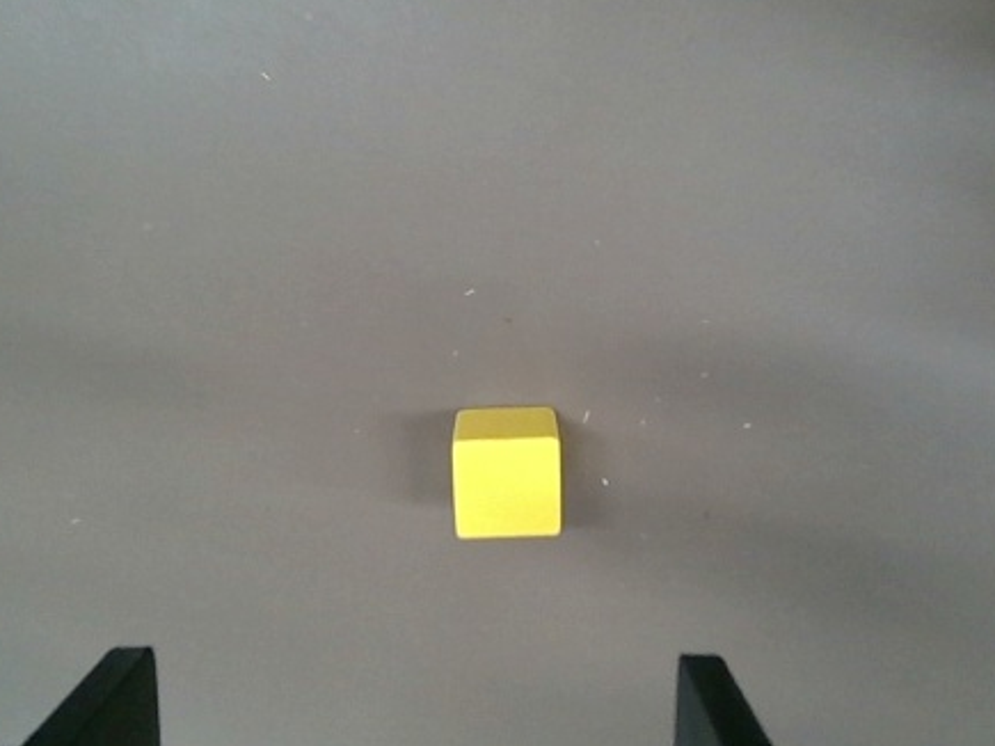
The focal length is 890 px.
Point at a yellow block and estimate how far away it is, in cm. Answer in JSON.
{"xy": [506, 447], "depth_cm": 40.5}
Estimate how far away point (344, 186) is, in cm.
43.1
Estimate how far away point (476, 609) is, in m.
0.482
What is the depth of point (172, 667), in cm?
50.3
